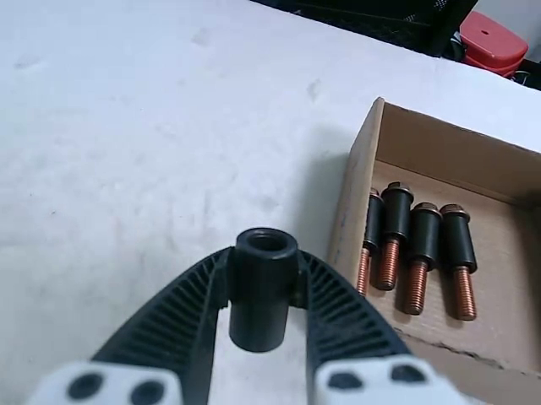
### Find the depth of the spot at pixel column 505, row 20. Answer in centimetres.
172.2

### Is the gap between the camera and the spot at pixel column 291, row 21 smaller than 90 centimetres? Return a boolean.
True

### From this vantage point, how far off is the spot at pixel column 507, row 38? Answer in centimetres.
128.4

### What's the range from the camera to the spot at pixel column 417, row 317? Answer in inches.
8.4

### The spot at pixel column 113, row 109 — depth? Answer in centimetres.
27.1

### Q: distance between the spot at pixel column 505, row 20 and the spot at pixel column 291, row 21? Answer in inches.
70.1

